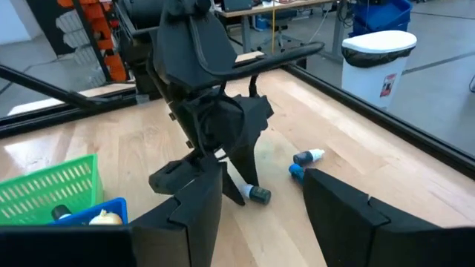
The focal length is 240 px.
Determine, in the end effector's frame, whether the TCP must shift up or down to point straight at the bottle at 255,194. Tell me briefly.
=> Move down.
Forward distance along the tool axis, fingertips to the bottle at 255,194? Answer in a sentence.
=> For the fingertips to be even with the bottle at 255,194, the arm must advance 6.5 in.
